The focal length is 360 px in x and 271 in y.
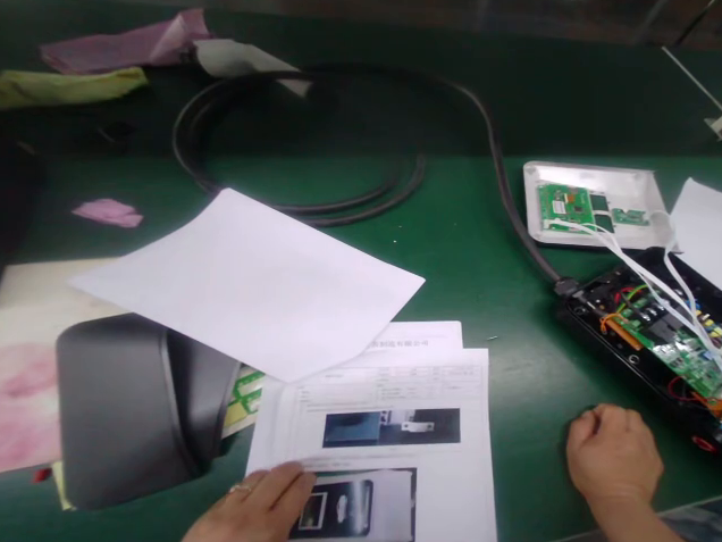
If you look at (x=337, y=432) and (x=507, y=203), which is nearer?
(x=337, y=432)

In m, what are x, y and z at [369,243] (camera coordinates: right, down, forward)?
(0.015, -0.050, 0.497)

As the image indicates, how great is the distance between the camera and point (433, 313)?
0.442 meters

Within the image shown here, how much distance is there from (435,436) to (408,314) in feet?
0.566

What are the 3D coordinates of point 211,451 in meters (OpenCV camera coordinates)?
(-0.129, 0.218, 0.380)

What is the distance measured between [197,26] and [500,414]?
0.917m

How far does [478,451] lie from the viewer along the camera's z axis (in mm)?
362

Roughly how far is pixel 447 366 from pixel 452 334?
2.07 inches

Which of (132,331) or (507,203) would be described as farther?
(507,203)

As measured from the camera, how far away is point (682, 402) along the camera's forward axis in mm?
348

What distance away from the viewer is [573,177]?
54.0 centimetres

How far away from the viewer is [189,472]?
369 millimetres

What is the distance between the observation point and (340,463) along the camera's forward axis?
0.372 meters

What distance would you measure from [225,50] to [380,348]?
635mm

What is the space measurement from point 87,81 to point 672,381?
0.957m

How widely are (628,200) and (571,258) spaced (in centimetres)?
22.0

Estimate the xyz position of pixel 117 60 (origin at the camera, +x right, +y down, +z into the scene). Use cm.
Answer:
(-38.3, -45.9, 68.4)

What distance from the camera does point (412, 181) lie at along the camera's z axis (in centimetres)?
55.1

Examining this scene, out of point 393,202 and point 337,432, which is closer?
point 337,432

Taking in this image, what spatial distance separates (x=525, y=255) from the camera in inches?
18.89

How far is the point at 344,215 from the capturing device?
52.4 centimetres
